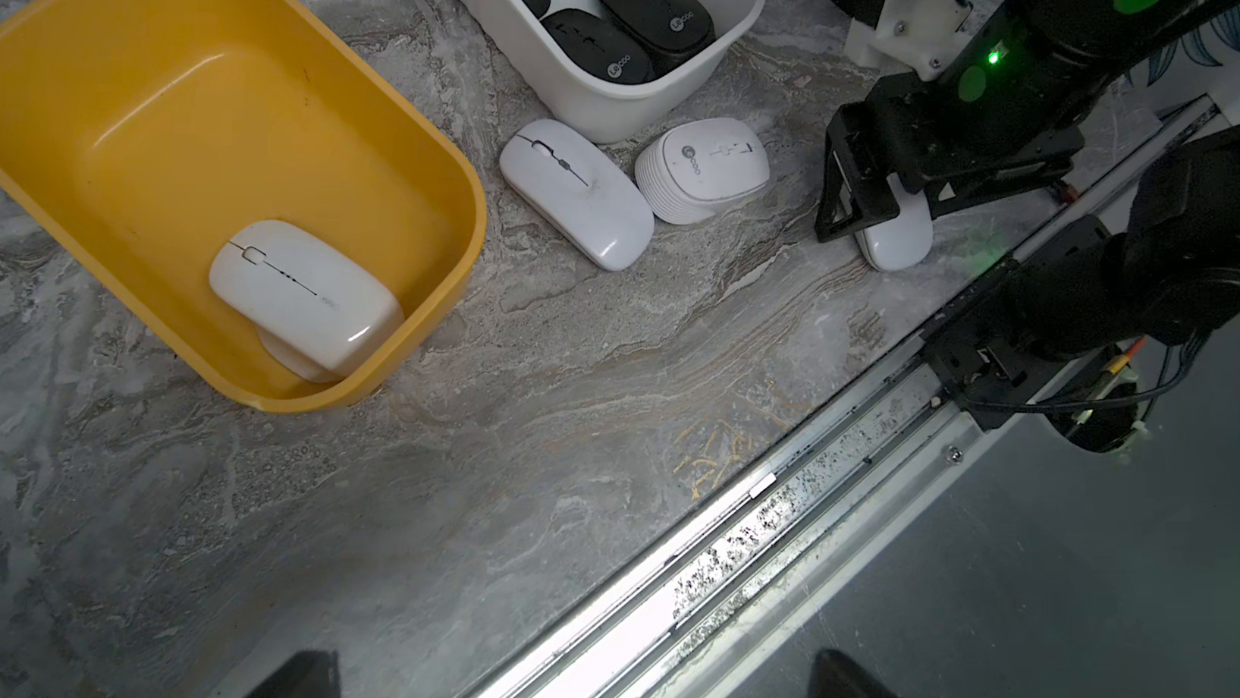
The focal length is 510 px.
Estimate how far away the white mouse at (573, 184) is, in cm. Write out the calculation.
True size ≈ 10.8 cm
Edge pixels: (517, 133), (643, 248)
Size in pixels = √((643 − 517)² + (248 − 133)²) = 171 px
Distance from the camera = focal length × true size ÷ size in pixels = 510 × 10.8 ÷ 171 = 32.2 cm
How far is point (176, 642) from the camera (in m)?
0.27
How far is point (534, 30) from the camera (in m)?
0.30
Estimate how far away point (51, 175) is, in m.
0.28
